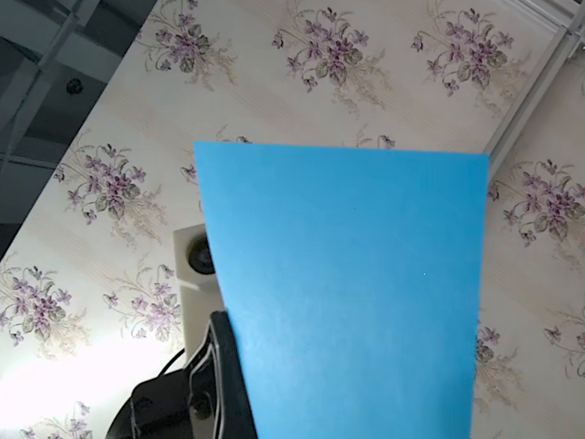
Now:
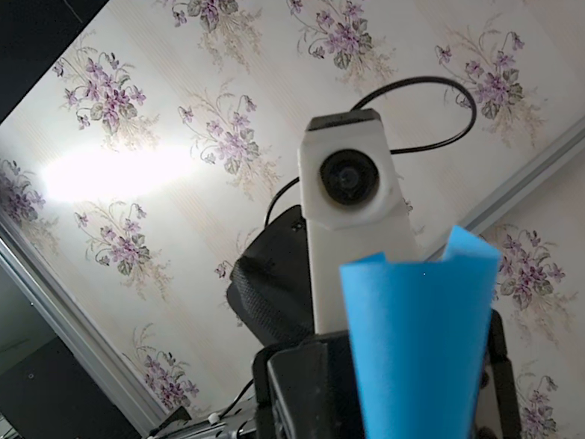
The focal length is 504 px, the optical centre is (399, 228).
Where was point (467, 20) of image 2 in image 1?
[340, 138]
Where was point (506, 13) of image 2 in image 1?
[371, 122]
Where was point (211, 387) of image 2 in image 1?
out of view
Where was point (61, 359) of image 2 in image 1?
out of view
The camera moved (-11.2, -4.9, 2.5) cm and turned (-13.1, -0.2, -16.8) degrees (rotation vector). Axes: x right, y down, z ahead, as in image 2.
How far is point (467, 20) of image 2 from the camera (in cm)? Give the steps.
Match in image 1: (340, 138)
Lens distortion: small, but non-square pixels can throw off triangulation
Estimated depth ~ 66.9 cm
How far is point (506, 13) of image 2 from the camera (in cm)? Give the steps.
Match in image 1: (371, 122)
Lens distortion: small, but non-square pixels can throw off triangulation
Estimated depth ~ 66.2 cm
